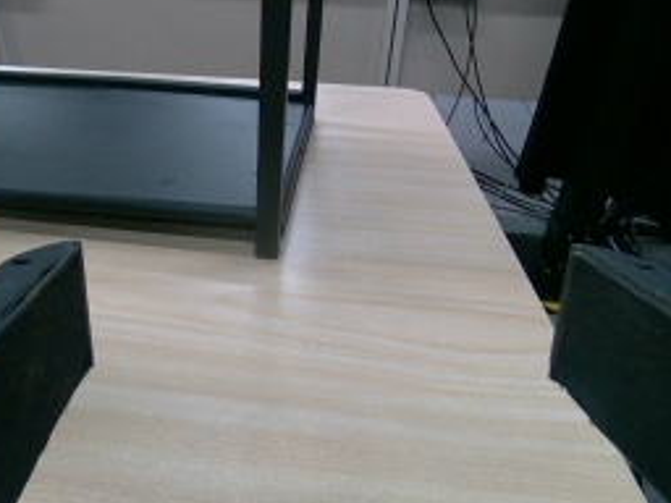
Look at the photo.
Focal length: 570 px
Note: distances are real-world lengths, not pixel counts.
Query: How long would a straight line from the spot at <536, 263> to the spot at <310, 113> be? Round it. Reply in plain English.
Result: Estimated: 1.24 metres.
Query: In this image, which is closer: the spot at <310, 113> or the spot at <410, 58>? Reply in plain English.
Result: The spot at <310, 113> is closer.
Query: Quick one: the spot at <19, 302> or the spot at <100, 244>, which is farther out from the camera? Reply in plain English.
Result: Probably the spot at <100, 244>.
Query: Find the real distance, not the image one, between the spot at <632, 17> and the spot at <410, 58>. Round it. Reply in plain English.
Result: I'd say 0.58 metres.
Query: Not the pixel distance, the real one: how far is the spot at <19, 302> from the spot at <601, 279>? Round it. Reply in plain English.
Result: 0.08 metres or so.
